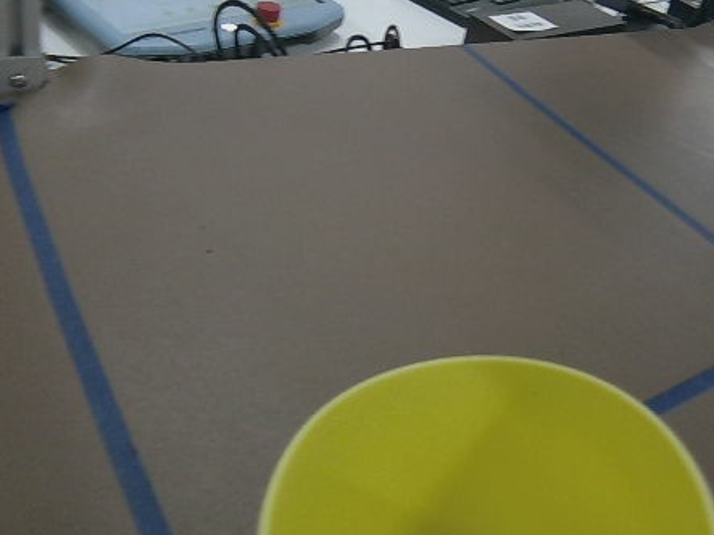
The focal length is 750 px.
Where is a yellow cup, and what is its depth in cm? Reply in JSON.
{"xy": [463, 463], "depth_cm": 16.0}
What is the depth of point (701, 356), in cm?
41.6
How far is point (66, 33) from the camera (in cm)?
74.0
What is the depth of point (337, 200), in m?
0.466
